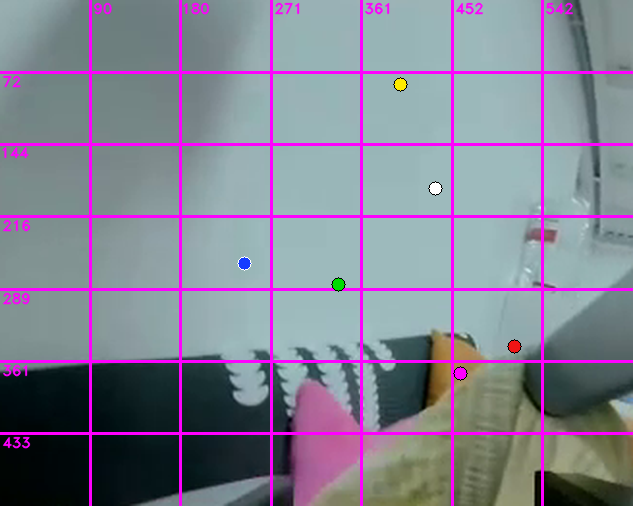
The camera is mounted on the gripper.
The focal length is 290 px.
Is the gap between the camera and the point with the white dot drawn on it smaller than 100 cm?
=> yes
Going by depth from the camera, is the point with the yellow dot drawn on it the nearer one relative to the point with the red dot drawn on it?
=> yes
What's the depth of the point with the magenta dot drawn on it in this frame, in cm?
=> 51.5
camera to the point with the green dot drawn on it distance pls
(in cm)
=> 49.9
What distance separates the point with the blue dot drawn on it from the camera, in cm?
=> 40.2
